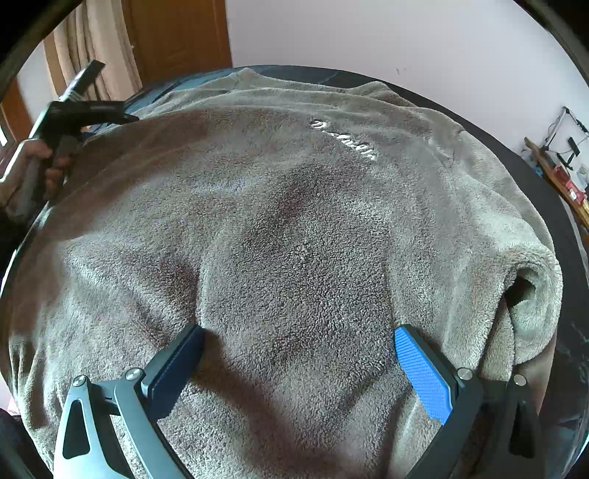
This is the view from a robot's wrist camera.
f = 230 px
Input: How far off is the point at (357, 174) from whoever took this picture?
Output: Approximately 17 centimeters.
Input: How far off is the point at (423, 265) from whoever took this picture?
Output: Approximately 13 centimeters.
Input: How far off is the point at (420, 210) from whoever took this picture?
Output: Approximately 15 centimeters.
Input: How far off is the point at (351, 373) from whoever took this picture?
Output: Approximately 10 centimeters.
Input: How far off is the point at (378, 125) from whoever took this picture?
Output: Approximately 20 centimeters.
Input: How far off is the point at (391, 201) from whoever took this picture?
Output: Approximately 15 centimeters.
